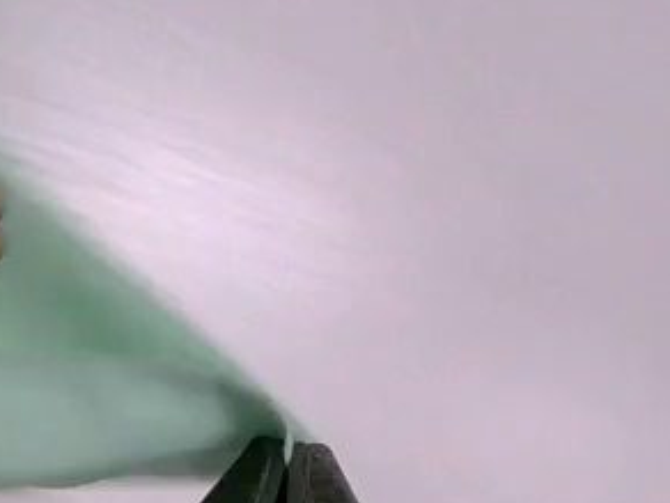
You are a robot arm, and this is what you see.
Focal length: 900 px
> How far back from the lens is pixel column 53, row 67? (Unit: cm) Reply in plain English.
Seen from the camera, pixel column 53, row 67 lies at a depth of 21.6 cm.
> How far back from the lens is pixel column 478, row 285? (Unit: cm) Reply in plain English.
Seen from the camera, pixel column 478, row 285 lies at a depth of 28.6 cm.
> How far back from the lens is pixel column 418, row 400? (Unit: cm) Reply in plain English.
Seen from the camera, pixel column 418, row 400 lies at a depth of 27.4 cm.
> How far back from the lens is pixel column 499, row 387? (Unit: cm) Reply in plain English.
Seen from the camera, pixel column 499, row 387 lies at a depth of 29.1 cm.
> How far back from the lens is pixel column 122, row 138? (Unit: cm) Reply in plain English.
Seen from the camera, pixel column 122, row 138 lies at a depth of 22.5 cm.
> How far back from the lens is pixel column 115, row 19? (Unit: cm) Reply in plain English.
Seen from the camera, pixel column 115, row 19 lies at a depth of 22.4 cm.
